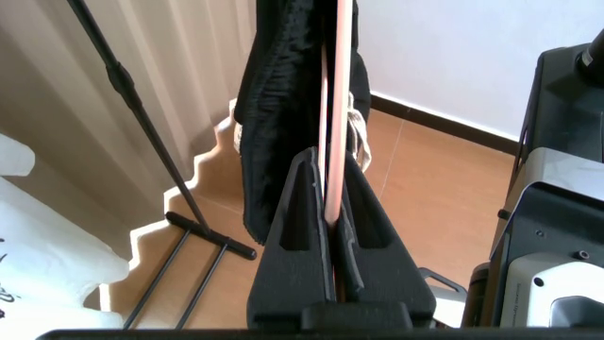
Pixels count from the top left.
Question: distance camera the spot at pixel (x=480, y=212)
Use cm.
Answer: Somewhere near 135.4 cm.

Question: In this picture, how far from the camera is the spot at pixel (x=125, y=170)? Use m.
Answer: 0.969 m from the camera.

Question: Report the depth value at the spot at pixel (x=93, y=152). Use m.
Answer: Depth: 0.850 m.

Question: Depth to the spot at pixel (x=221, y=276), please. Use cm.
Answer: 119.1 cm or so.

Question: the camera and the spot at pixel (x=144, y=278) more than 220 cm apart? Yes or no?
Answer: No.

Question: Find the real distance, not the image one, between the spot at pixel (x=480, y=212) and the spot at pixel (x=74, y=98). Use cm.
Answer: Estimated: 154.8 cm.

